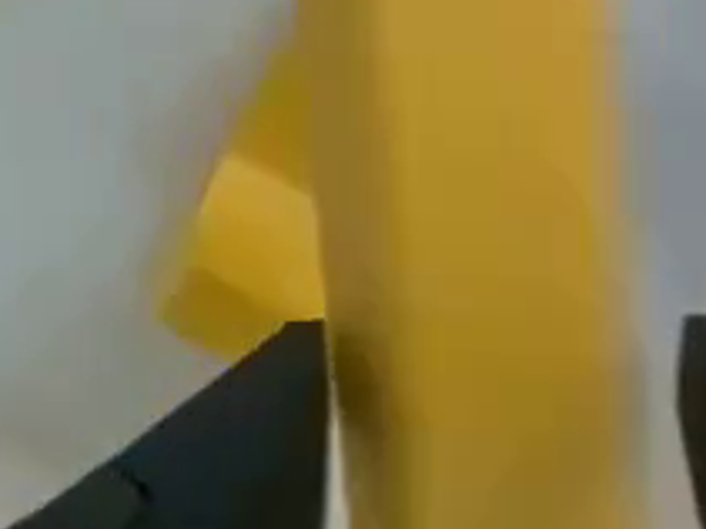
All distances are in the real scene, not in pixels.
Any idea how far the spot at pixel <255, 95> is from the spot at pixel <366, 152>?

Approx. 7.5 cm.

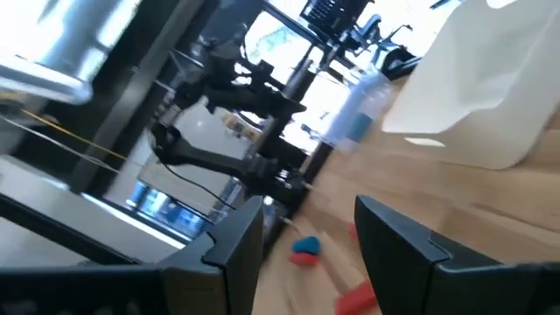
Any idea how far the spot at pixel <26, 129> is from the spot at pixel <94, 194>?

Approx. 98.0 cm.

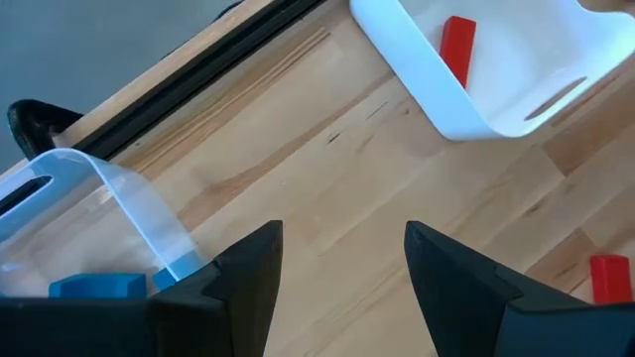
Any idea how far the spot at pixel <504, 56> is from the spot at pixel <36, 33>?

Approx. 140.2 cm.

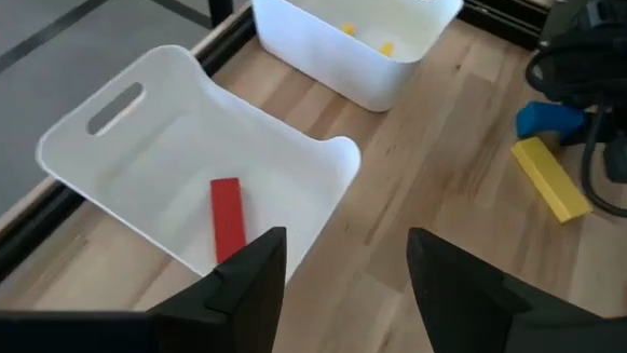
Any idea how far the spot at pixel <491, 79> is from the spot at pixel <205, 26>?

Approx. 157.2 cm.

